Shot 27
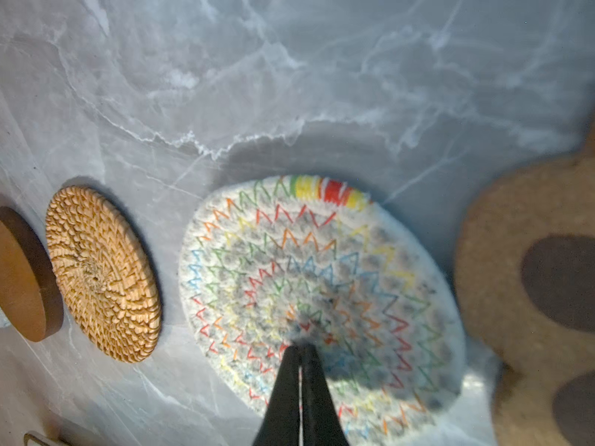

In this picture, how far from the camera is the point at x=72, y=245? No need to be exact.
~160 mm
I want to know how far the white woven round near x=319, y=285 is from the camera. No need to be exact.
~85 mm
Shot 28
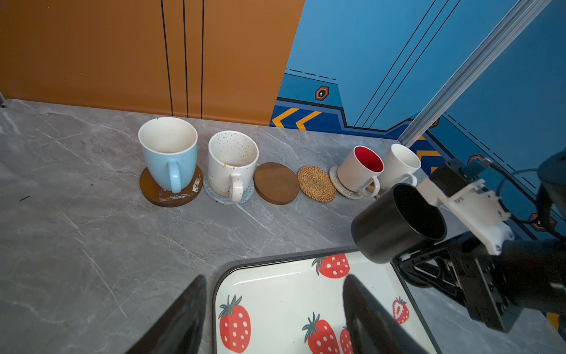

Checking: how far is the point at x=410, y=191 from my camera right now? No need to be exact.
~296 mm
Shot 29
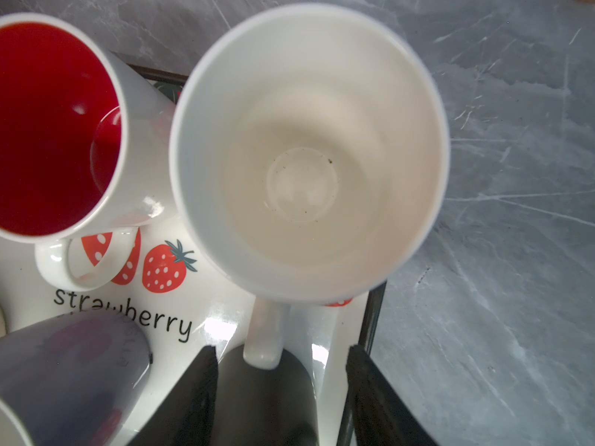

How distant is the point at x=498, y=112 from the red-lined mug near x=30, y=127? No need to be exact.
~280 mm
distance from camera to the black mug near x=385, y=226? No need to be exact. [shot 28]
~273 mm
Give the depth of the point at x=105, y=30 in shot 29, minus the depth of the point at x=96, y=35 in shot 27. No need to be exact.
59 mm
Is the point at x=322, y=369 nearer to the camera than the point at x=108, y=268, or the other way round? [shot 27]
the point at x=322, y=369
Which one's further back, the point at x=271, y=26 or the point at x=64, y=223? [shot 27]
the point at x=64, y=223
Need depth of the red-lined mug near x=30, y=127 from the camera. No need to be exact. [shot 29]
~121 mm
